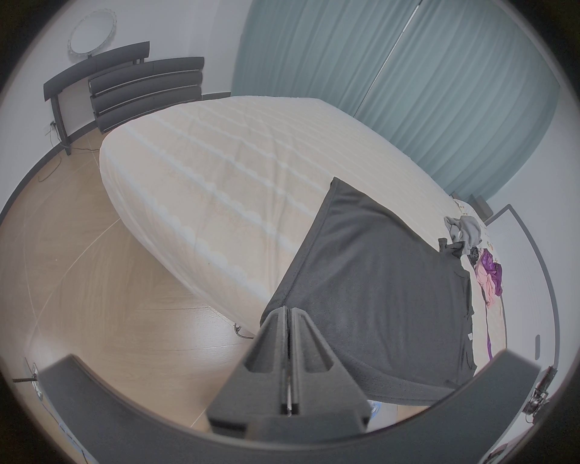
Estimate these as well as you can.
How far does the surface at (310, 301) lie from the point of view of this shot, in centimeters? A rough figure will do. 18 centimeters
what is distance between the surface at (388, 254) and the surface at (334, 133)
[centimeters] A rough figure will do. 52 centimeters
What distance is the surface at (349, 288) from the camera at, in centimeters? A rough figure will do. 20 centimeters
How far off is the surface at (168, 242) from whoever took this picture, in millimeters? 195 millimeters
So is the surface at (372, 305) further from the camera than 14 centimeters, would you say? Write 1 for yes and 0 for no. 1
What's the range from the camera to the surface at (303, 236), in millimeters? 233 millimeters
